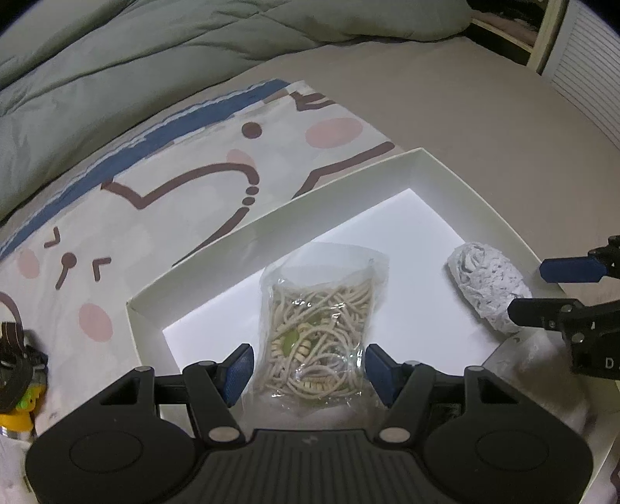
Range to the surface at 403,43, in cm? 52.5 cm
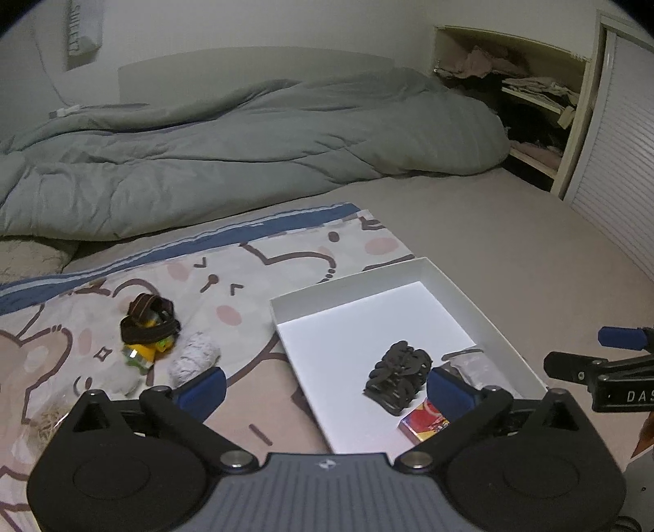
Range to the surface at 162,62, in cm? 71.4 cm
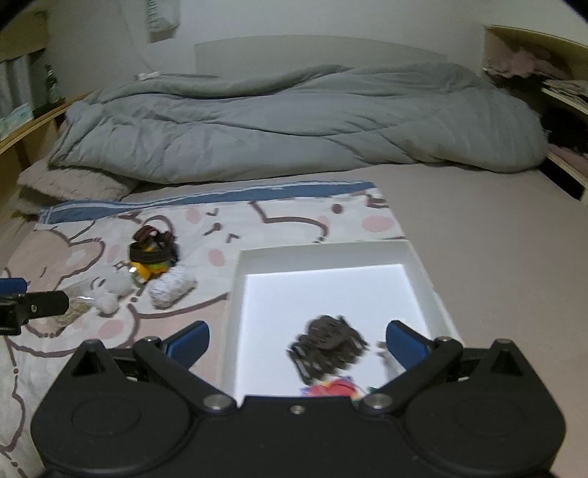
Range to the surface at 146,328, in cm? 36.5 cm
